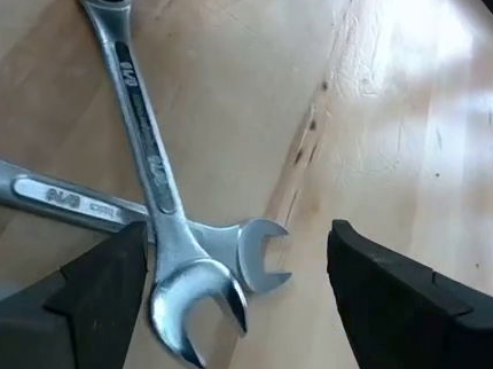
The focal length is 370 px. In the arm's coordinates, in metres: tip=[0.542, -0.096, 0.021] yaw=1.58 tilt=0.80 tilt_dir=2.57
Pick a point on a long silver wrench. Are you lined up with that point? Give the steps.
Long silver wrench: at (194, 277)
Going straight down, the gripper lands at: (198, 250)
Error right in the picture ≈ -0.001 m
Error up in the picture ≈ -0.010 m
Picture right, in the arm's axes = (cos(yaw), sin(yaw)) = (cos(1.58), sin(1.58)) = (-0.009, 1.000)
Picture up, in the arm's axes = (-sin(yaw), cos(yaw)) = (-1.000, -0.009)
Move = error right * picture right + error up * picture up = -0.001 * (-0.009, 1.000) + (-0.010) * (-1.000, -0.009) = (0.010, -0.001) m
Target = tip + move = (0.542, -0.096) + (0.010, -0.001) = (0.552, -0.097) m
Distance to move = sqrt(0.010^2 + (-0.001)^2) = 0.010 m
Lined up (within 0.02 m)? 0.010 < 0.02, so yes
